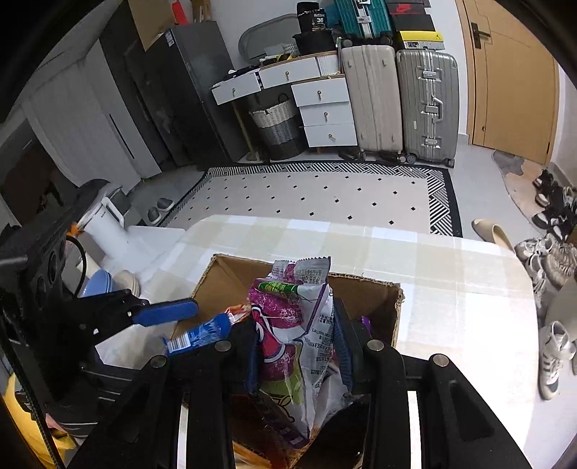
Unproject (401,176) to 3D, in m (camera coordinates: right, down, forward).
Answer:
(0.645, -0.463, 1.230)

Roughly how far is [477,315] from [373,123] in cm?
134.7

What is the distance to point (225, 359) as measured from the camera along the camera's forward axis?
0.233ft

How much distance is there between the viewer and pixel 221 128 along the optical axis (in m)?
1.680

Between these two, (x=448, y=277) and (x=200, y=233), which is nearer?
(x=448, y=277)

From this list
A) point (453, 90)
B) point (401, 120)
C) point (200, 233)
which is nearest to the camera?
point (200, 233)

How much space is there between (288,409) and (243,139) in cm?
220.6

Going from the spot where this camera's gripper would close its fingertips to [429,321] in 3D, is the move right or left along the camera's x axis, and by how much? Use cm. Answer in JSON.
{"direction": "right", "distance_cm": 16.3}

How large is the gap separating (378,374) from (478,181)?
1.566 metres

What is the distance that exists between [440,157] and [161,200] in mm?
2344

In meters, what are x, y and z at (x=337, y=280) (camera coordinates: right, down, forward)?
(0.034, 0.026, 0.191)

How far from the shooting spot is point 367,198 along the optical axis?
1.169 m

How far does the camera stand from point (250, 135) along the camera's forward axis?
1763mm

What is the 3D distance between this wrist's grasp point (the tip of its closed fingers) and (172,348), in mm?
133

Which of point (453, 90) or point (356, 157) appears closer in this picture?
point (453, 90)

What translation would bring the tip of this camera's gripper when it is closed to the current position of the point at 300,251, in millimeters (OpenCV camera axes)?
(1, -34, 243)

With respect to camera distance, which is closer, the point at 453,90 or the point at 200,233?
the point at 200,233

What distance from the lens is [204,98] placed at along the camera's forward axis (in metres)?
1.445

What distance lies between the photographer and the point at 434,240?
1.014 ft

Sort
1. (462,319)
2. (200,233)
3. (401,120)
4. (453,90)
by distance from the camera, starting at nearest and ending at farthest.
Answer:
(462,319)
(200,233)
(453,90)
(401,120)

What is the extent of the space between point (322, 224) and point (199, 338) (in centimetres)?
29.4

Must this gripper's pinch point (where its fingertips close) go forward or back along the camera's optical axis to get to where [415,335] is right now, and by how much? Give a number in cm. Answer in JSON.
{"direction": "forward", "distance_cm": 10.0}

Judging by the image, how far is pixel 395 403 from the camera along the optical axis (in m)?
0.048

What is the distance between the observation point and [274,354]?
92 mm

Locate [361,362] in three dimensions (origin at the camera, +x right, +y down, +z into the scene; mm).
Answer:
(23, 41, 71)

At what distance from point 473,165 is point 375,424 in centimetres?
177.6

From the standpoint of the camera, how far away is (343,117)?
1.253m
